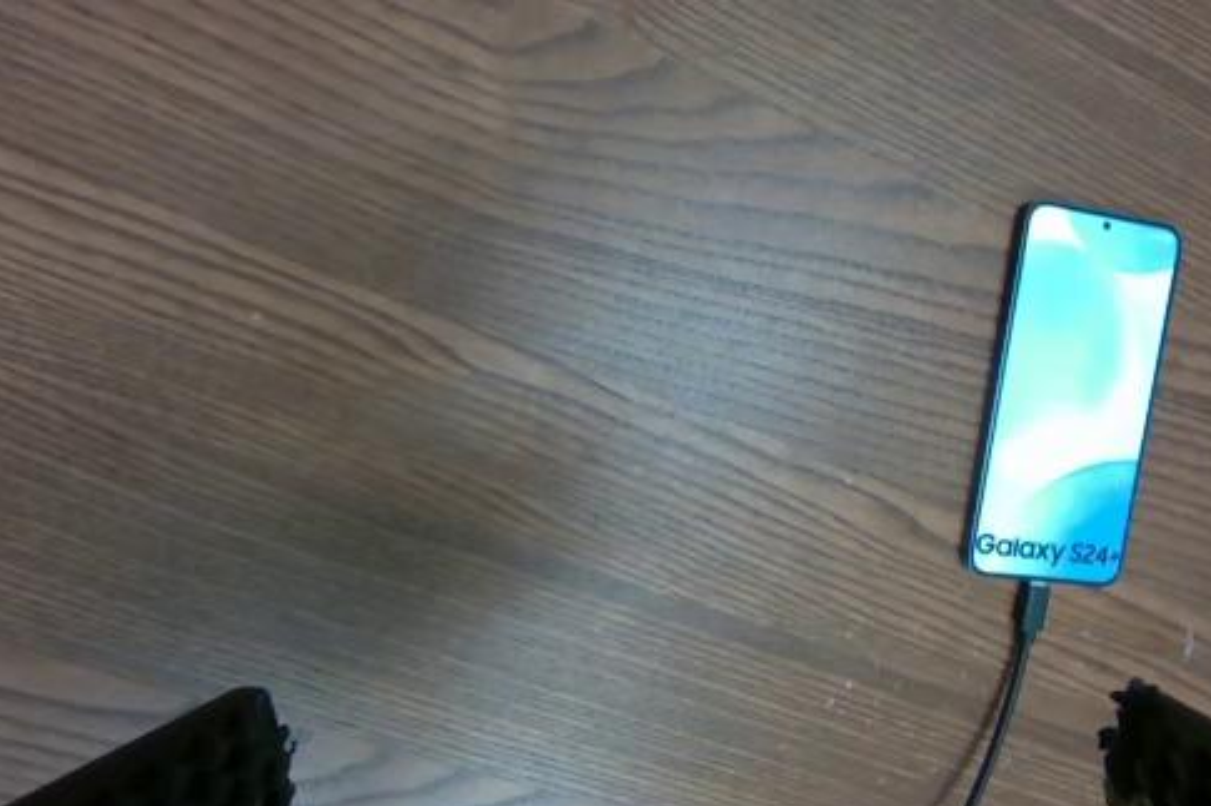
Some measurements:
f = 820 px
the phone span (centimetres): 15.6
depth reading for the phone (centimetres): 33.6
